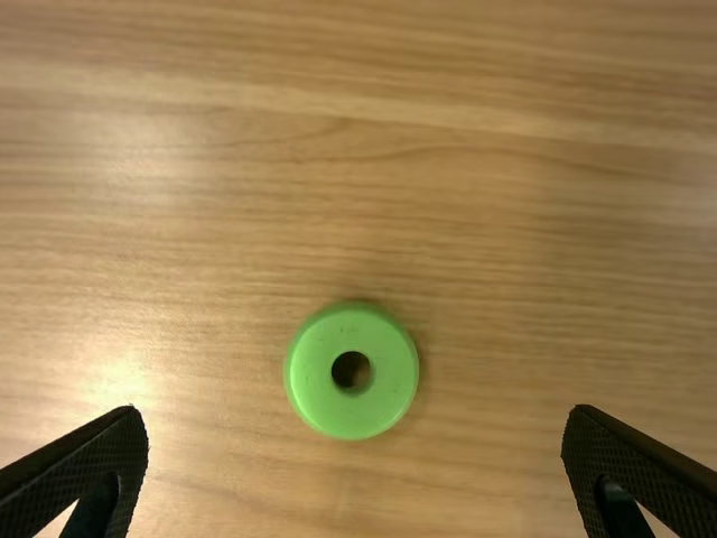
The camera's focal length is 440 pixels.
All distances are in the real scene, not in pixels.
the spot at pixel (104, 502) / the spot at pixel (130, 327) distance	11cm
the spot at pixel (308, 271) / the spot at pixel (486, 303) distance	8cm
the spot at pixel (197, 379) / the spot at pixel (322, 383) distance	6cm
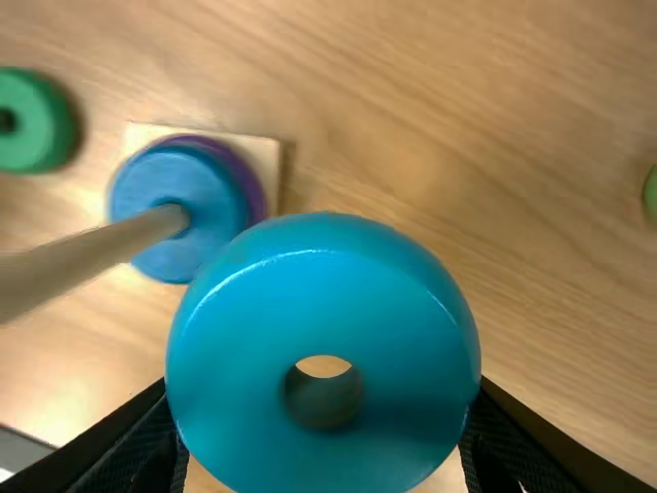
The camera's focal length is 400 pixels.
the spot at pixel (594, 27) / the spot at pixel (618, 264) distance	14cm
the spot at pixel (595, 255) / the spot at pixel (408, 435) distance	23cm
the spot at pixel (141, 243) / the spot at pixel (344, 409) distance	10cm
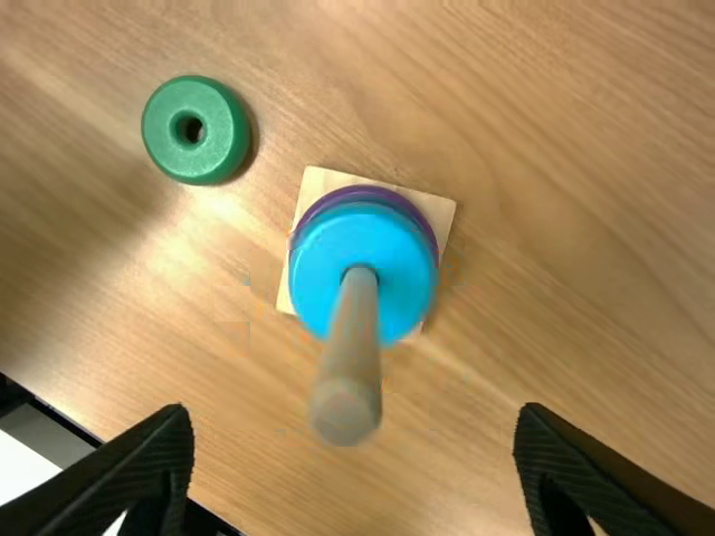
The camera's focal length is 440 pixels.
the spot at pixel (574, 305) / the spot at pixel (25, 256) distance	34cm
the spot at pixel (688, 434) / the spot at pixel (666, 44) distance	23cm
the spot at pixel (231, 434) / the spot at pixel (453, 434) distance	14cm
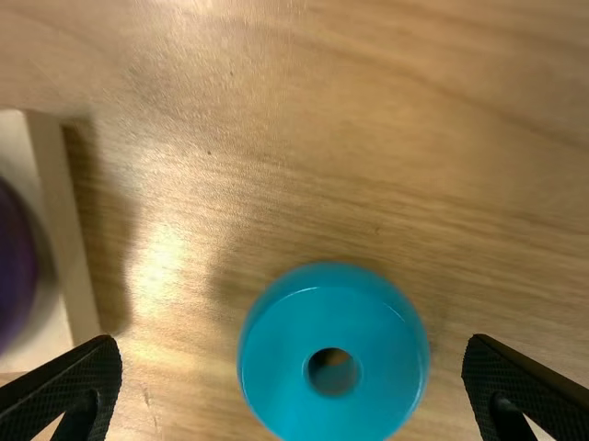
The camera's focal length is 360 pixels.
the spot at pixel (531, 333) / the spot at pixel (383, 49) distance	11cm
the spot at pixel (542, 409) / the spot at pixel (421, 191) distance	7cm
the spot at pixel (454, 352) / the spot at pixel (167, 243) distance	11cm
